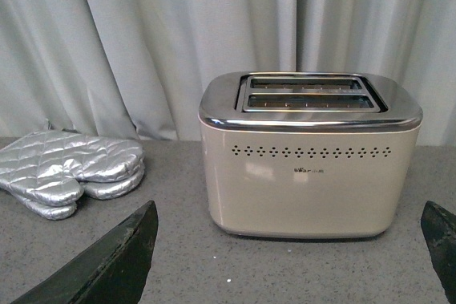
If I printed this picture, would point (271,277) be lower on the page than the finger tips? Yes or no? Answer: Yes.
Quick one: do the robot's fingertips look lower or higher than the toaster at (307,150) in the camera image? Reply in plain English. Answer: The robot's fingertips are lower in the camera image.
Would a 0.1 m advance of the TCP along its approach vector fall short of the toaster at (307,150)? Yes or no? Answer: yes
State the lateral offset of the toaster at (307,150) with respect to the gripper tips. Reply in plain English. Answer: Lining my fingers up with the toaster at (307,150) takes a sideways move of 0.044 m right.
